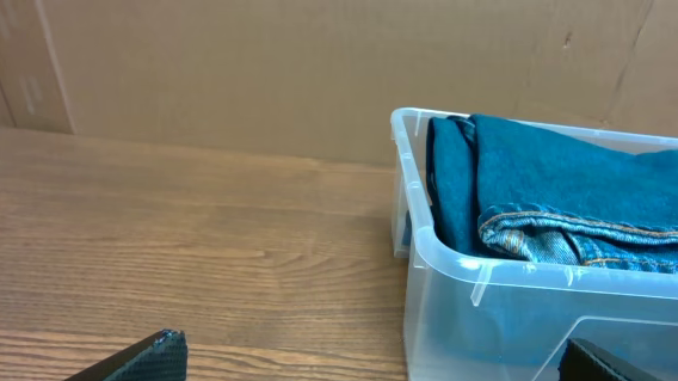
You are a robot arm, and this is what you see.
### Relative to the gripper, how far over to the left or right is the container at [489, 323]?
64 mm right

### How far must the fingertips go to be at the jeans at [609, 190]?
approx. 266 mm

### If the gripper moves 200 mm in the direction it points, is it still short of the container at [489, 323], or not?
no

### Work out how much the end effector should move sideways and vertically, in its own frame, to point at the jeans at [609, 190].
176 mm right, 37 mm down

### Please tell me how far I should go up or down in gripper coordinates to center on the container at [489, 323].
72 mm down

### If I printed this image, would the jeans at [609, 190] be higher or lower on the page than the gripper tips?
higher

